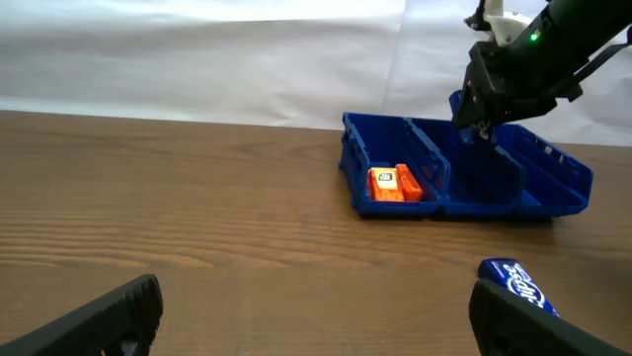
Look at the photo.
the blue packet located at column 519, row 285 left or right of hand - Right.
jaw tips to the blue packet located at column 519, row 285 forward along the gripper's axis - 0.163 m.
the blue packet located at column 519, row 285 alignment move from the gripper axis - 0.187 m right, 0.147 m down.
